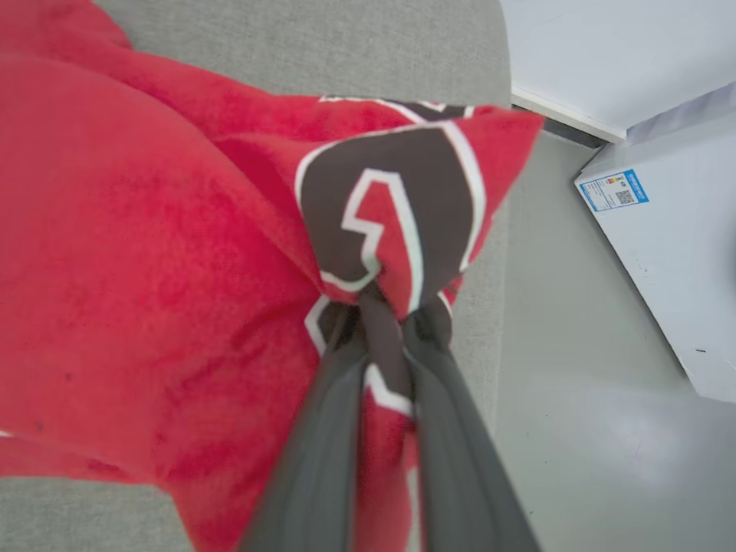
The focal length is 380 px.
Prompt: Let me know the depth of the washer at pixel (722, 253).
1. 68.8 centimeters
2. 22.1 centimeters
3. 121.3 centimeters
4. 39.0 centimeters
Response: 1. 68.8 centimeters

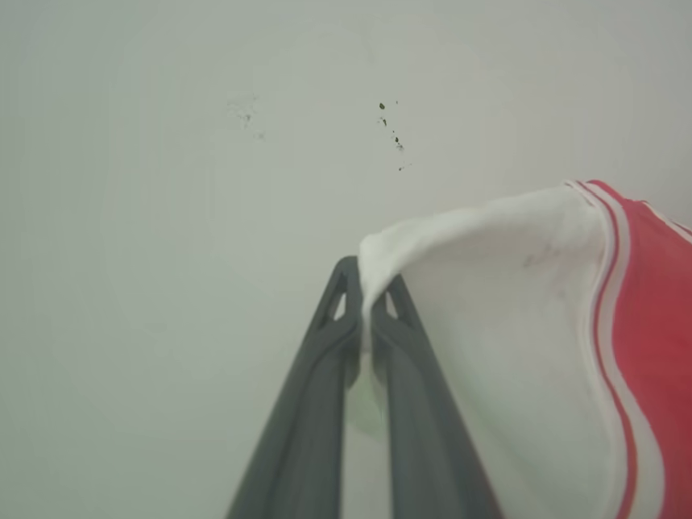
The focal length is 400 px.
Prompt: Let me know the depth of the spot at pixel (138, 168).
1. 9.1 centimeters
2. 33.1 centimeters
3. 17.3 centimeters
4. 63.2 centimeters
Response: 2. 33.1 centimeters

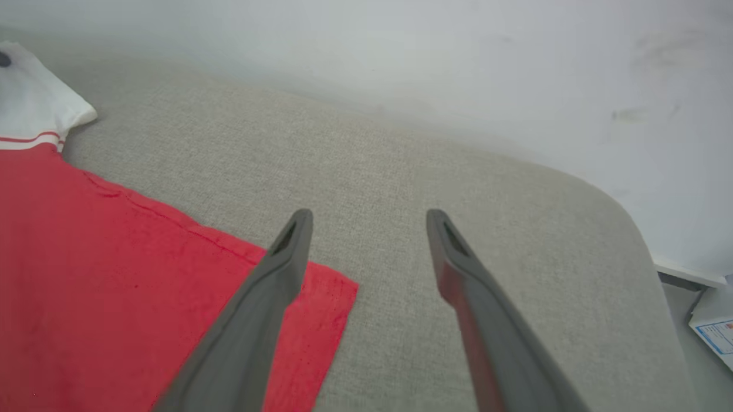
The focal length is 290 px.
Prompt: Let me know the depth of the spot at pixel (380, 226).
1. 24.7 centimeters
2. 6.0 centimeters
3. 12.2 centimeters
4. 3.0 centimeters
Response: 1. 24.7 centimeters

